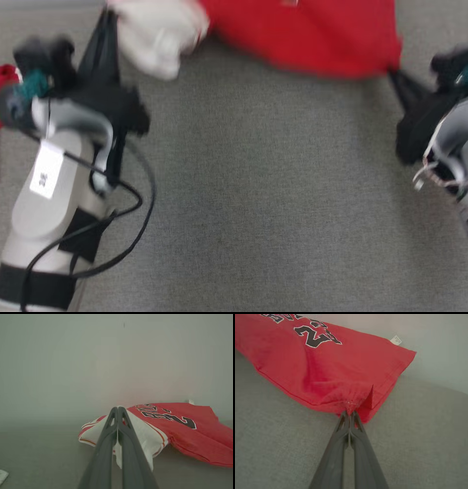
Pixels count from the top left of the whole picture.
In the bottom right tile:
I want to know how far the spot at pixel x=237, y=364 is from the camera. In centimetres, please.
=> 21.0 cm or so.
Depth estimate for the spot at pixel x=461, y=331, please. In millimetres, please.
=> The camera is 257 mm from the spot at pixel x=461, y=331.
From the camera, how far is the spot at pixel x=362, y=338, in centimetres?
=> It's roughly 27.1 cm from the lens.
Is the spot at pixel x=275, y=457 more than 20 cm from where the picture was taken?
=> no
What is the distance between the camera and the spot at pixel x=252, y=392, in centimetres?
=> That's 17.9 cm.
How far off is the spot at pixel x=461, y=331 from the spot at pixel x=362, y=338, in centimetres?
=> It comes to 23.0 cm.
